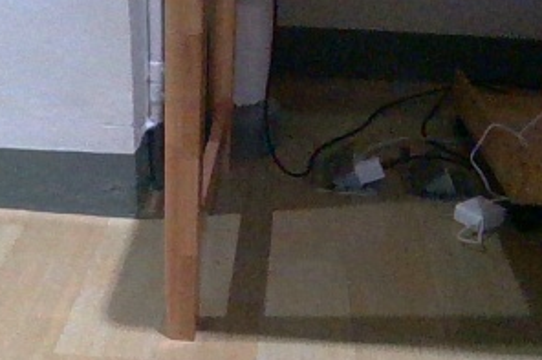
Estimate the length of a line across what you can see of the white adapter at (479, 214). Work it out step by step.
Real span ≈ 6.5 cm
Endpoints: (459, 204), (498, 224)
Apparent span = √((498 − 459)² + (224 − 204)²) = 44 px
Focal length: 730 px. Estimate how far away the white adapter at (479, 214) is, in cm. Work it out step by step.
Depth = focal length × real span ÷ apparent span = 730 × 6.5 ÷ 44 = 107.8 cm
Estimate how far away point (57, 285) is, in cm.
97.0
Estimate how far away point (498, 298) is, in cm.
96.3
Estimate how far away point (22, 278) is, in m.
0.981
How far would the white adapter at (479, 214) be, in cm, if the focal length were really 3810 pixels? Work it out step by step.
Depth = focal length × real span ÷ apparent span = 3810 × 6.5 ÷ 44 = 562.8 cm
